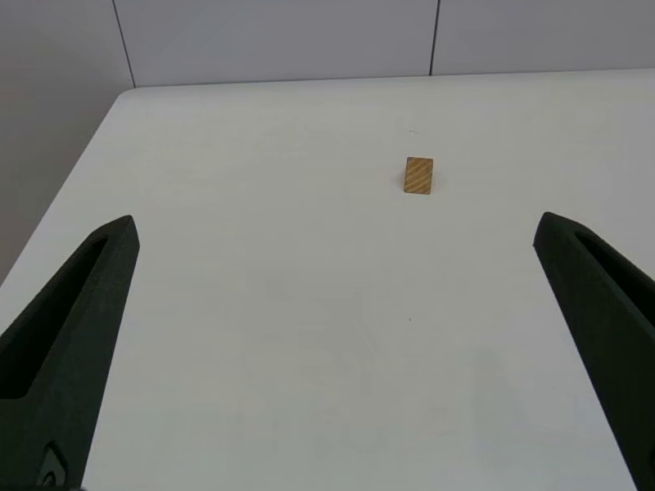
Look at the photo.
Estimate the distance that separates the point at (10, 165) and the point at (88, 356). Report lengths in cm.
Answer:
Estimated: 85.2 cm.
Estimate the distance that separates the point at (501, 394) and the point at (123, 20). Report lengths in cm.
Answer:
Estimated: 61.3 cm.
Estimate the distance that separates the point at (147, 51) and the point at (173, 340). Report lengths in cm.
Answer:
Estimated: 46.2 cm.
